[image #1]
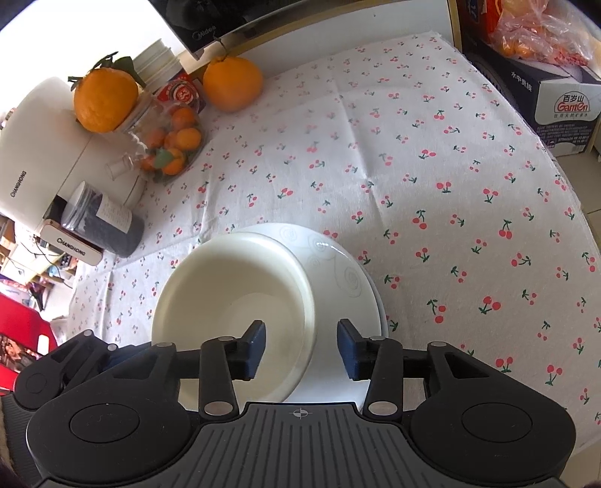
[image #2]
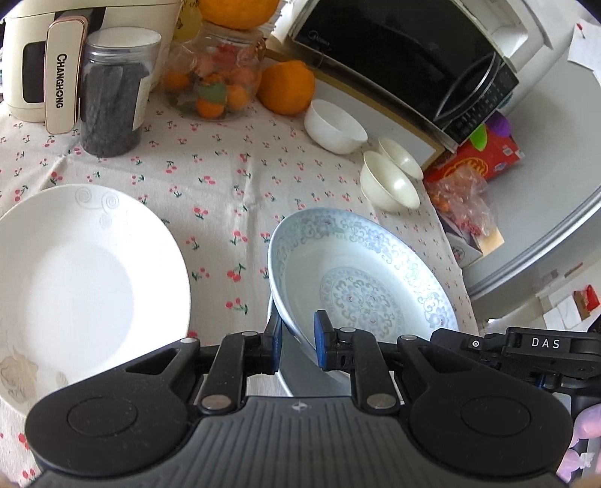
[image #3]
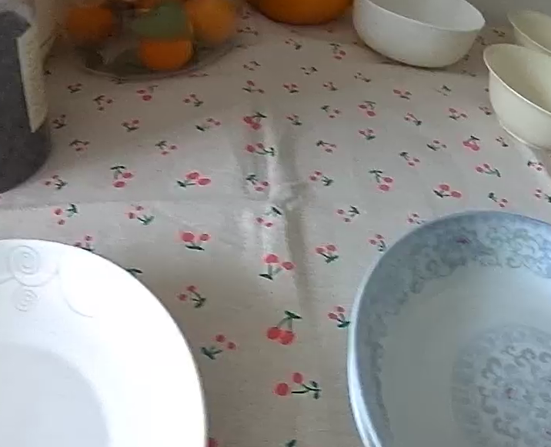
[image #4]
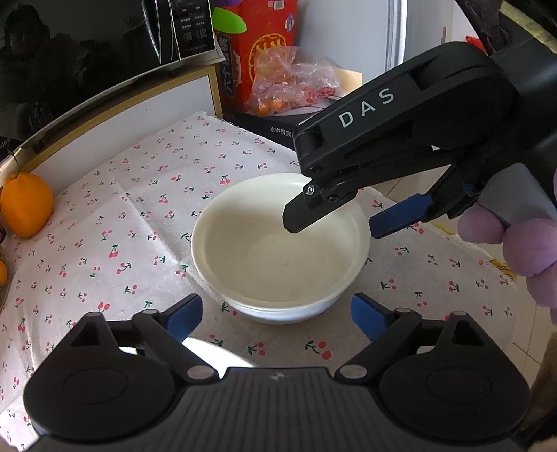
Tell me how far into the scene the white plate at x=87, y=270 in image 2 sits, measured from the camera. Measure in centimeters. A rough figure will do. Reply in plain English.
Approximately 16 cm.
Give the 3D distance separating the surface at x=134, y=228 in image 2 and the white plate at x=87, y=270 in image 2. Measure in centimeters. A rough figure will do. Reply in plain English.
That's roughly 5 cm.
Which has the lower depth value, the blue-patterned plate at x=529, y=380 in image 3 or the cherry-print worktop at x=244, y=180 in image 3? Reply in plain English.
The blue-patterned plate, it seems.
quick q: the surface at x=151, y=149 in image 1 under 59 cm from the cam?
yes
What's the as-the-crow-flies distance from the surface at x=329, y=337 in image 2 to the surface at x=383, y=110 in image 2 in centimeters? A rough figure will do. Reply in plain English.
About 55 cm apart.
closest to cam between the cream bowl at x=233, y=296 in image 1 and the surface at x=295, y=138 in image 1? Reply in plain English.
The cream bowl at x=233, y=296 in image 1 is in front.
